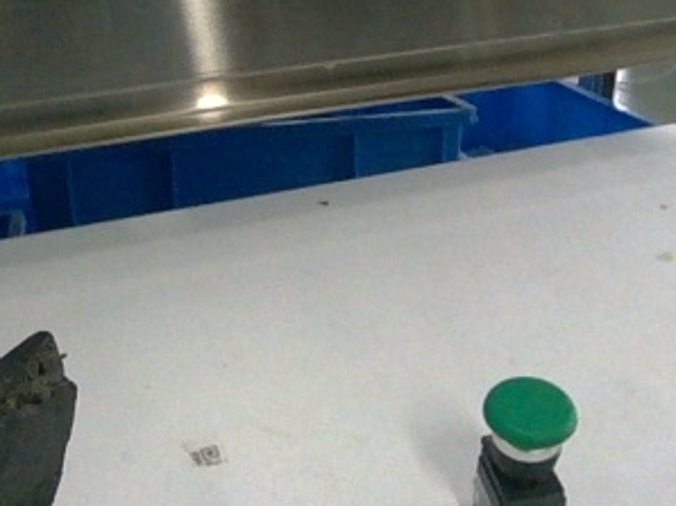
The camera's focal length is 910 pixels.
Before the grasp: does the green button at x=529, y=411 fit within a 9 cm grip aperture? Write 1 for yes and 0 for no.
1
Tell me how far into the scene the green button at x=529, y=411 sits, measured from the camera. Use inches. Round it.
14 in
